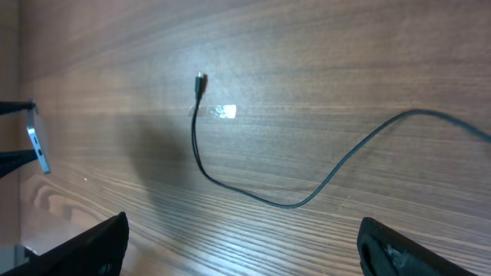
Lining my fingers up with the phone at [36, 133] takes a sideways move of 26 cm left.
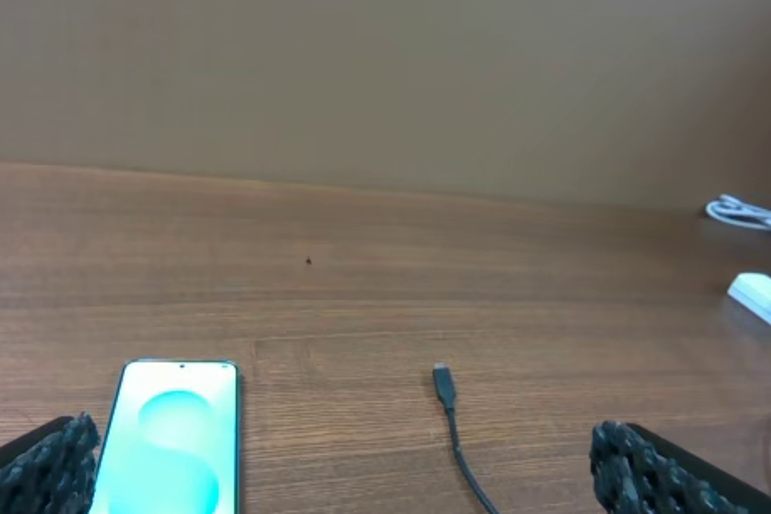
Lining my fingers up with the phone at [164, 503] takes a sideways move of 9 cm left.
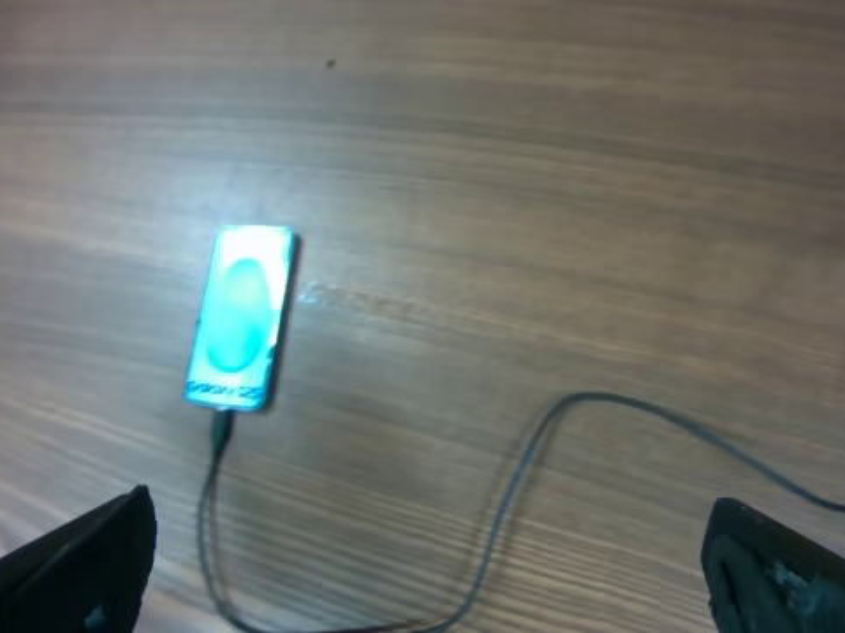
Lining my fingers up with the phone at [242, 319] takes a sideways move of 15 cm left.
